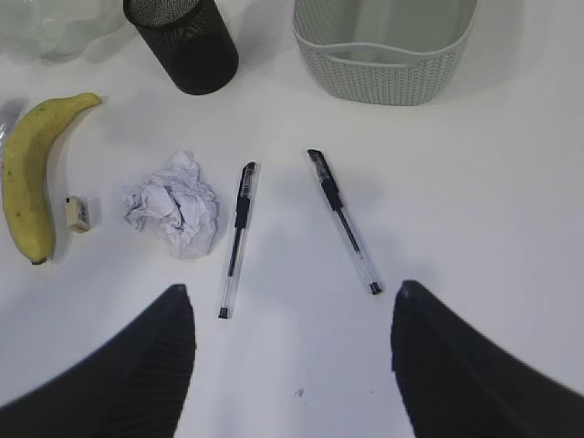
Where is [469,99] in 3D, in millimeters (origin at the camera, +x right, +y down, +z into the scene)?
(167, -97, 428)

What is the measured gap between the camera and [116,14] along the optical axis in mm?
546

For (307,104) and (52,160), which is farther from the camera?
(52,160)

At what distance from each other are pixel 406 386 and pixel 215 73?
0.424 m

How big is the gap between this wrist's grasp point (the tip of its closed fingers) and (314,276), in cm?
27.6

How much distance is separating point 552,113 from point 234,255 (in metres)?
0.314

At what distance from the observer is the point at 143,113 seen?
503mm

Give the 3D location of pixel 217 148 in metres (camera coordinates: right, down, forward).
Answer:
(-0.079, -0.055, 0.466)

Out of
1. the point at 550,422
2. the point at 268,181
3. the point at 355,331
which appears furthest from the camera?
the point at 268,181

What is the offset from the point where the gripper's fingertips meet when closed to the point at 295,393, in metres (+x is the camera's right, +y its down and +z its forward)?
(0.002, 0.128, 0.239)

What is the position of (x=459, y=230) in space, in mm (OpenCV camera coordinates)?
(141, 25, 383)

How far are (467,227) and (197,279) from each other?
0.799 feet

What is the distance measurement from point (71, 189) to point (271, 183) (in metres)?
0.221

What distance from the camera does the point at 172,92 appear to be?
50.7cm

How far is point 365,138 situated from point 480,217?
12.8 centimetres

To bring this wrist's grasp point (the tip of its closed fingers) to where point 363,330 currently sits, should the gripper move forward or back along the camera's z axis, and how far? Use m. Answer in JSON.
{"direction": "forward", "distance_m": 0.246}

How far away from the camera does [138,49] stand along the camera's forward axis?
542mm

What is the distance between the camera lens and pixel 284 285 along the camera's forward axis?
39.5 centimetres

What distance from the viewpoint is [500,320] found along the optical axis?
34.9cm

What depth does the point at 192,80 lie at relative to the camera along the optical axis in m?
0.476

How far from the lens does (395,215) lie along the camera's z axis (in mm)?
399

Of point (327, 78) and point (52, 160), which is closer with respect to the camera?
point (327, 78)

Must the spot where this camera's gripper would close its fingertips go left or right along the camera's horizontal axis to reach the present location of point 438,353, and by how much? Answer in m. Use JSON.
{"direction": "right", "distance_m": 0.029}

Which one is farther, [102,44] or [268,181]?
[102,44]

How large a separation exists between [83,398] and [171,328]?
0.030 meters

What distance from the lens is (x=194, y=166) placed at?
0.458 meters

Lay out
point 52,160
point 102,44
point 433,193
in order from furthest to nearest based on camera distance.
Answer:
point 102,44 > point 52,160 > point 433,193
